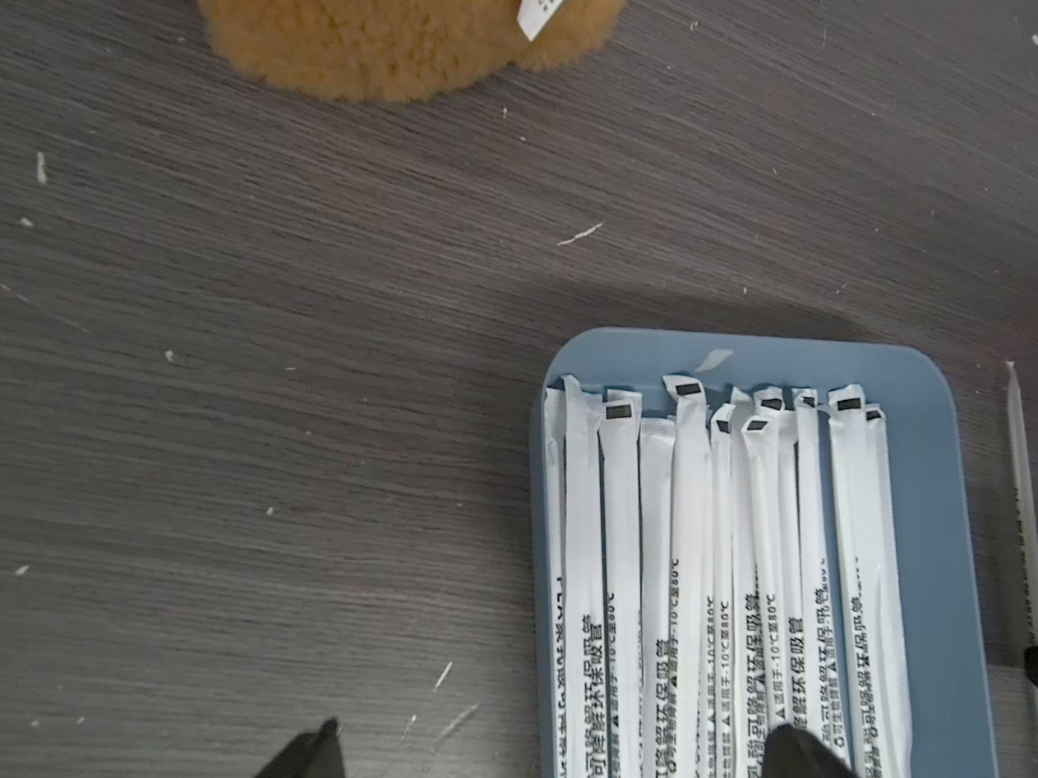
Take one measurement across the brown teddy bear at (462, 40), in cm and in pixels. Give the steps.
Real span ≈ 14.3 cm
Endpoints: (210, 40), (605, 40)
Span in pixels = 605 − 210 = 395 px
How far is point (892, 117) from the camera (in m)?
0.309
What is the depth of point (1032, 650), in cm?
26.9
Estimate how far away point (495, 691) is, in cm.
20.5
